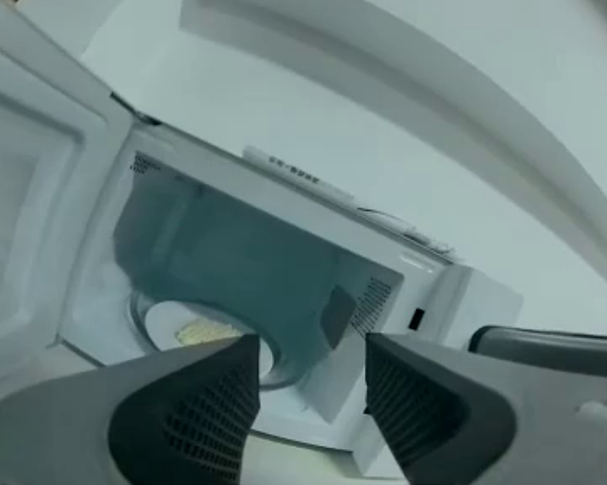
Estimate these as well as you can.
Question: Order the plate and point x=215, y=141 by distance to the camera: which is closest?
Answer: plate

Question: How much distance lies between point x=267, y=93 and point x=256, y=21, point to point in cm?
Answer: 22.7

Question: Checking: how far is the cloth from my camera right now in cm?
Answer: not in the image

